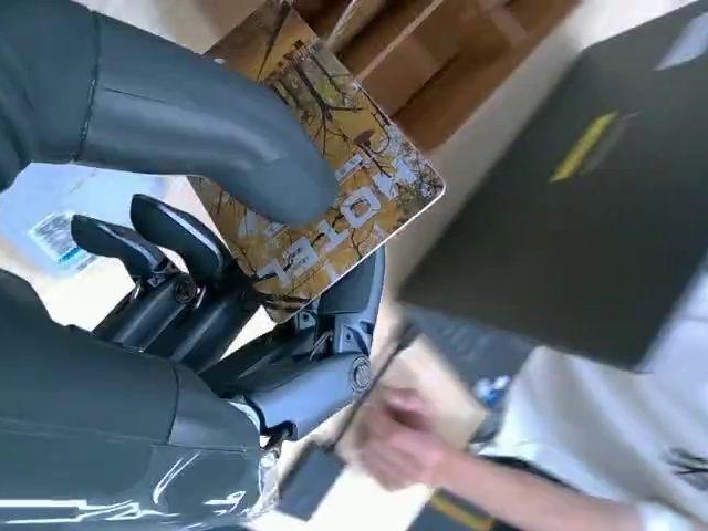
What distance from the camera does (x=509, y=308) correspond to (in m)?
0.34

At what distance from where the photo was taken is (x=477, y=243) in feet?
1.40

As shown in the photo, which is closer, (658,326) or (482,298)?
(658,326)

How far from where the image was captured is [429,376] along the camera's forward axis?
1.678 ft

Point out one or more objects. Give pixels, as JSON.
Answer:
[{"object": "brown-and-gold printed hotel card", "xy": [368, 190]}]

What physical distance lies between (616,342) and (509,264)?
0.12m

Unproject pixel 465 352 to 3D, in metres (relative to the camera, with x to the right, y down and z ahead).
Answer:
(0.118, 0.093, 0.518)

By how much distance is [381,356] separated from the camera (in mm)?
466

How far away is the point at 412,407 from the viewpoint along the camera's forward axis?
46.6 cm

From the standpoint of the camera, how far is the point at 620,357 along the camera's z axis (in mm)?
249

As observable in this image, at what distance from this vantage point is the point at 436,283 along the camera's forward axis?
429 millimetres

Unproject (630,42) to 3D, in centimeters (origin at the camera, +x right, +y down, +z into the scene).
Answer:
(26.7, -21.6, 47.7)

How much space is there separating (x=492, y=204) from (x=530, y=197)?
0.136 ft

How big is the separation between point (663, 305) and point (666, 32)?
324 mm

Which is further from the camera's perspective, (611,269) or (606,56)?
(606,56)

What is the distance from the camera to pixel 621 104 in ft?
1.37

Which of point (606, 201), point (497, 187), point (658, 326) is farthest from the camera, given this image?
point (497, 187)

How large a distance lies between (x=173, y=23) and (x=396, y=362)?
1.134ft
